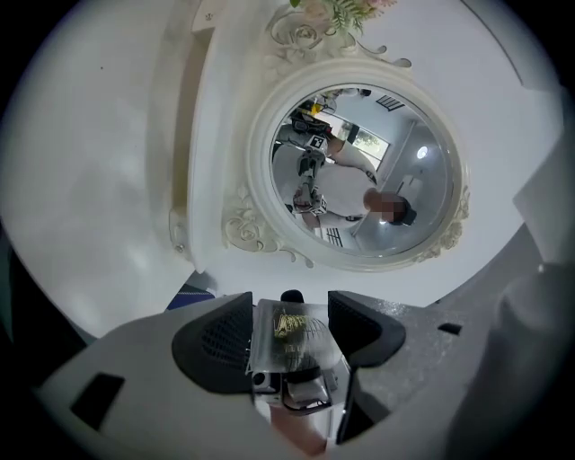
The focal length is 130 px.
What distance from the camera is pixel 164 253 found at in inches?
11.01

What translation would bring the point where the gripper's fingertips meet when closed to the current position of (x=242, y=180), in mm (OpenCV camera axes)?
(-120, -169, 199)

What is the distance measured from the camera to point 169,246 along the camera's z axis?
292mm

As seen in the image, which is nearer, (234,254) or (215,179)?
(215,179)

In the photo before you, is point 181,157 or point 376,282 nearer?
point 181,157

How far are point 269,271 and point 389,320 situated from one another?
0.499 metres

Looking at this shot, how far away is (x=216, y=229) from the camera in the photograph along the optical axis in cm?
36.3

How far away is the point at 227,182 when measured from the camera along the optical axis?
0.313 metres

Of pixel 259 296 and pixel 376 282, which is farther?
pixel 259 296

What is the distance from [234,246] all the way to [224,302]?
386mm

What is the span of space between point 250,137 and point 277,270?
43.6 cm

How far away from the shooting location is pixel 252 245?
406 mm

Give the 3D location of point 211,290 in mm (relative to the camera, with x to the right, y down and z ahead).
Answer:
(-455, 374, 699)

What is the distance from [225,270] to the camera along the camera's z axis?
573 mm

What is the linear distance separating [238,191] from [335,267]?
1.187 feet

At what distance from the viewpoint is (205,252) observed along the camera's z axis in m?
0.342

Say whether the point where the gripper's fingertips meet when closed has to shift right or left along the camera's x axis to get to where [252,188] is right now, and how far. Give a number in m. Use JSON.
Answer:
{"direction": "left", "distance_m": 0.096}

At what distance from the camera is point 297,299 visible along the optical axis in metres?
0.131

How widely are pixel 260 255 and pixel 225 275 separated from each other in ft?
0.909

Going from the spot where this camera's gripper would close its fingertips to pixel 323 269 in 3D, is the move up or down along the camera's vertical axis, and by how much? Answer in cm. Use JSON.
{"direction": "down", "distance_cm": 9.5}

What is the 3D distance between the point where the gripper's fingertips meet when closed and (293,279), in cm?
43.8

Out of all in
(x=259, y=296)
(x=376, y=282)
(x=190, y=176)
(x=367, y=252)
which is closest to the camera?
(x=190, y=176)

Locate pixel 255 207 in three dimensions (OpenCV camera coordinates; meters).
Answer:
(-0.085, -0.053, 0.343)

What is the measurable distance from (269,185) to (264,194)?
0.99 inches

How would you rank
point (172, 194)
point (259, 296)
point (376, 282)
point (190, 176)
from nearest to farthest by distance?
point (190, 176) → point (172, 194) → point (376, 282) → point (259, 296)

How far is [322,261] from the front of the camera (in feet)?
1.316

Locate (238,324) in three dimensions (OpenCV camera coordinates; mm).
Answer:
(-30, 59, 69)
